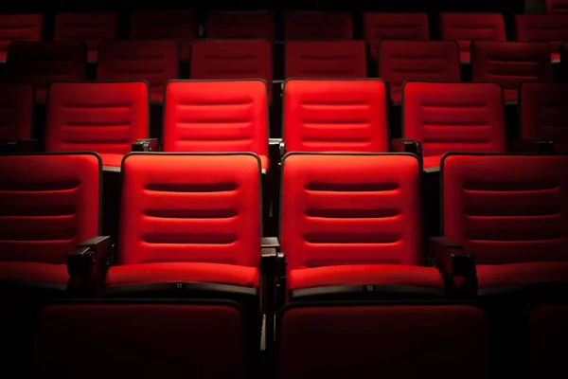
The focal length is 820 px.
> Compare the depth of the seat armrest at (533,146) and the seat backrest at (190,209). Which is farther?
seat armrest
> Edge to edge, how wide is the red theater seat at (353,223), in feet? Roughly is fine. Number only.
2
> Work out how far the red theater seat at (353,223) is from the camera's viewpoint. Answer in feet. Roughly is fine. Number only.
9
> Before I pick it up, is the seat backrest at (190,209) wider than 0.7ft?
yes
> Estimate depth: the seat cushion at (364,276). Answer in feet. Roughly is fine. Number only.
8
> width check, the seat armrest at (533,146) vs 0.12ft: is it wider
yes
